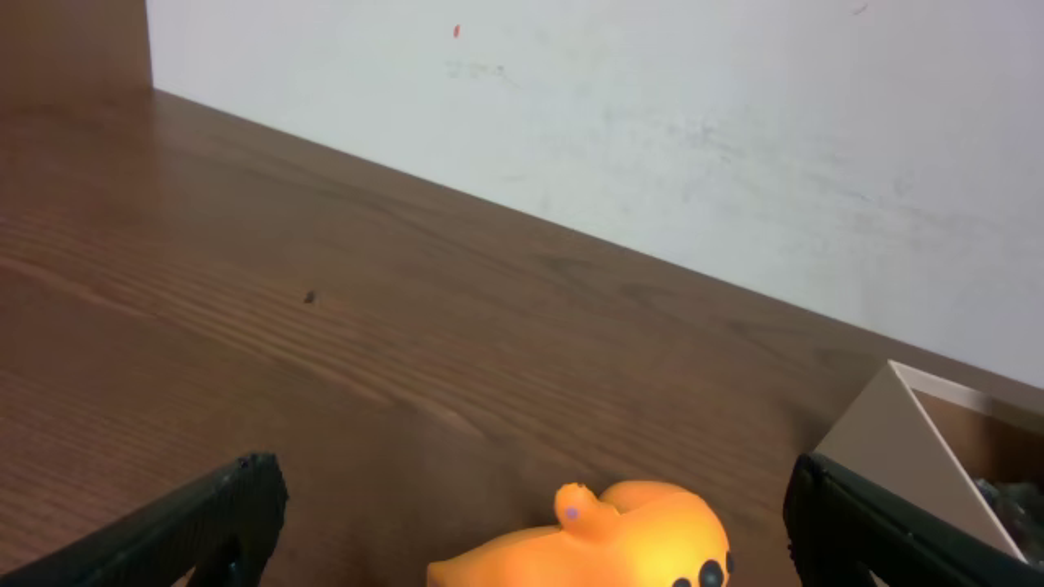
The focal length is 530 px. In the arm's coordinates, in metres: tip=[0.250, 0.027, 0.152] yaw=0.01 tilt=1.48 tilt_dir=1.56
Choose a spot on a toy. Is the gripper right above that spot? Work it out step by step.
Toy: pixel (640, 538)
Spot straight below the gripper: below the picture
Offset right in the picture ≈ 0.077 m
Offset up in the picture ≈ 0.065 m
Picture right, in the arm's axes = (cos(yaw), sin(yaw)) = (cos(0.01), sin(0.01)) = (1.000, 0.010)
Picture up, in the arm's axes = (-sin(yaw), cos(yaw)) = (-0.010, 1.000)
Move = offset right × picture right + offset up × picture up = 0.077 × (1.000, 0.010) + 0.065 × (-0.010, 1.000) = (0.076, 0.066) m
Target = tip + move = (0.250, 0.027) + (0.076, 0.066) = (0.326, 0.093) m
Length of the move = √(0.076² + 0.066²) = 0.101 m
Lined up (within 0.02 m)? 0.101 ≥ 0.02, so no
